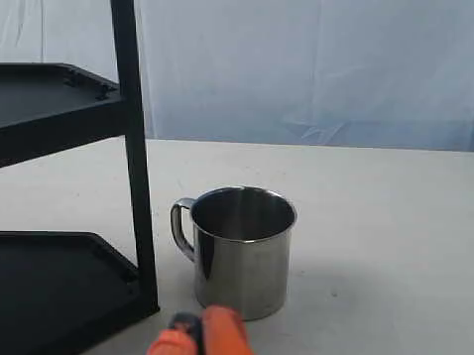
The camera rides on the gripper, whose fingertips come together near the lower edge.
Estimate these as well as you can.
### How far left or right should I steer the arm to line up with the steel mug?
In the left-right direction, the steel mug is displaced from the claw by 3.2 cm right.

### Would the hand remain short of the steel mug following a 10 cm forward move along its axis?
Yes.

